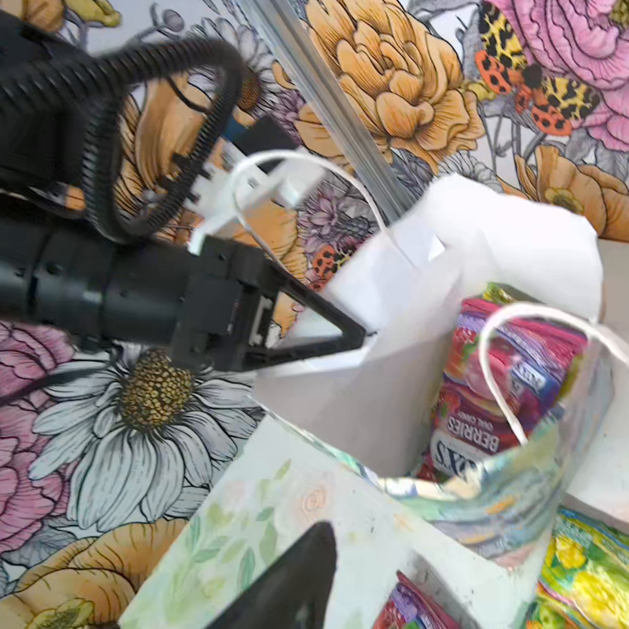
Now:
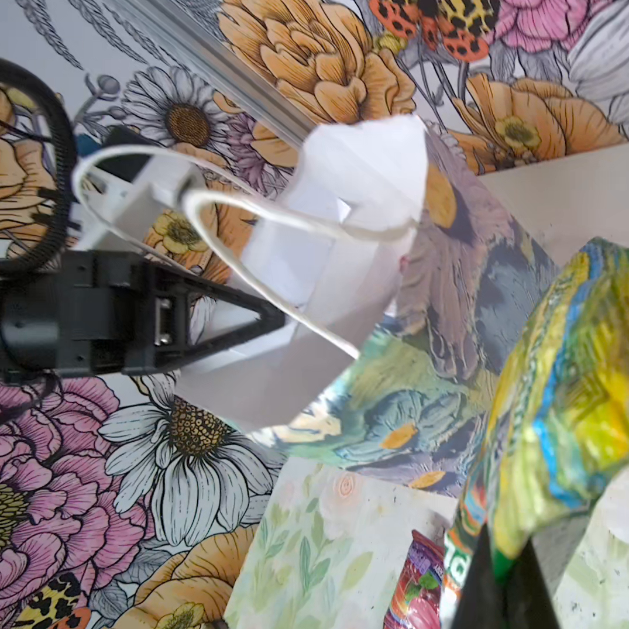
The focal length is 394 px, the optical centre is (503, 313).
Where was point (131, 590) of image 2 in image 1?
[16, 573]
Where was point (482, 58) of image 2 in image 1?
[561, 136]
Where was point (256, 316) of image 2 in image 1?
[339, 333]
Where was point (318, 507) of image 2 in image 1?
[272, 518]
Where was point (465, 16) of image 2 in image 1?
[563, 99]
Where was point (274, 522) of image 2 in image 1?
[210, 523]
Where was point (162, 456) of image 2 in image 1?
[102, 423]
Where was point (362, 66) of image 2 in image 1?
[440, 97]
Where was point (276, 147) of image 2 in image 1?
[317, 132]
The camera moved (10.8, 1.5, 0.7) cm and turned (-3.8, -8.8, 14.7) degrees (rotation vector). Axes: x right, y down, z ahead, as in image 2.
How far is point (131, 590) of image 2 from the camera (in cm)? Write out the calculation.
Match in image 1: (16, 573)
Lens distortion: small, but non-square pixels can throw off triangulation
Estimated depth ≈ 51.8 cm
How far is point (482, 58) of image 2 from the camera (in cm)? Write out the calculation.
Match in image 1: (561, 136)
Lens distortion: small, but non-square pixels can throw off triangulation
Estimated depth ≈ 44.3 cm
